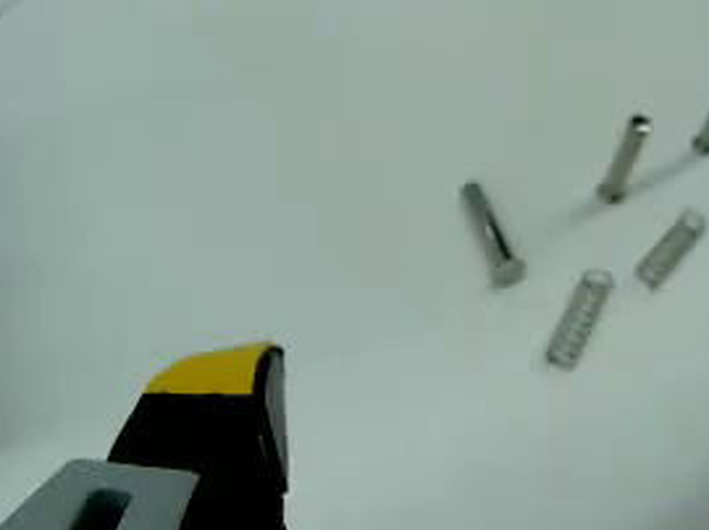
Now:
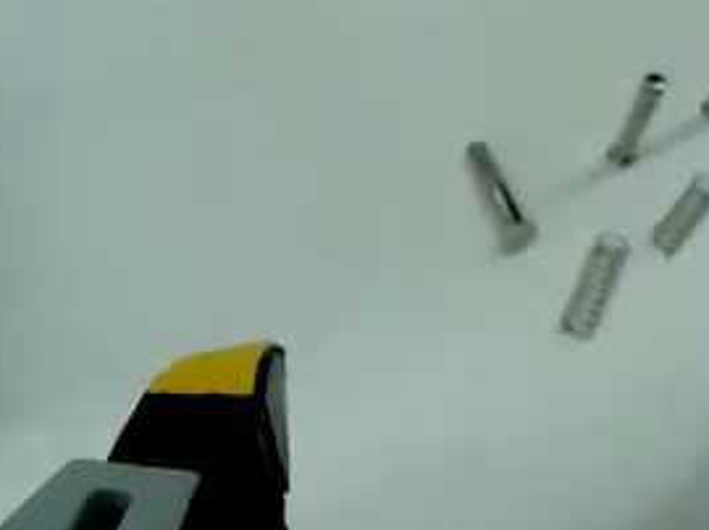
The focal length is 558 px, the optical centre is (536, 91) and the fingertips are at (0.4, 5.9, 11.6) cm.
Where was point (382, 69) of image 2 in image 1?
[381, 109]
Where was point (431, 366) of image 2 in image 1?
[425, 393]
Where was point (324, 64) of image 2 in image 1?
[327, 104]
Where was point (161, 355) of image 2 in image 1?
[164, 360]
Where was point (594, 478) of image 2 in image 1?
[577, 499]
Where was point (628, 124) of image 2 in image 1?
[616, 163]
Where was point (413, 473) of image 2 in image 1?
[407, 494]
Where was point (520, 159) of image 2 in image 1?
[511, 197]
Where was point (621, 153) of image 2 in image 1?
[610, 190]
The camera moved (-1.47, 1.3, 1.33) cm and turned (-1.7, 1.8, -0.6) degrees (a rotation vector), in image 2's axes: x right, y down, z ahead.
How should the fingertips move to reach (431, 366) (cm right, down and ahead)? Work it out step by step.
Match in image 1: (425, 393)
Lens distortion: too large to triangulate
Depth by eye ≈ 20.0 cm
Right of the camera ≈ -4.2 cm
Down from the camera ≈ 10.9 cm
Offset = (right, down, depth) − fingertips = (-4.2, 10.9, 20.0) − (0.4, 5.9, 11.6) = (-4.6, 5.0, 8.4) cm
Would closing now pinch that exact spot? no
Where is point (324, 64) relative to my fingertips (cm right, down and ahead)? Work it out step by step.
Match in image 1: (327, 104)
Lens distortion: too large to triangulate
Depth by eye ≈ 31.0 cm
Right of the camera ≈ -12.4 cm
Down from the camera ≈ -1.6 cm
Offset = (right, down, depth) − fingertips = (-12.4, -1.6, 31.0) − (0.4, 5.9, 11.6) = (-12.8, -7.5, 19.4) cm
Would closing now pinch that exact spot? no
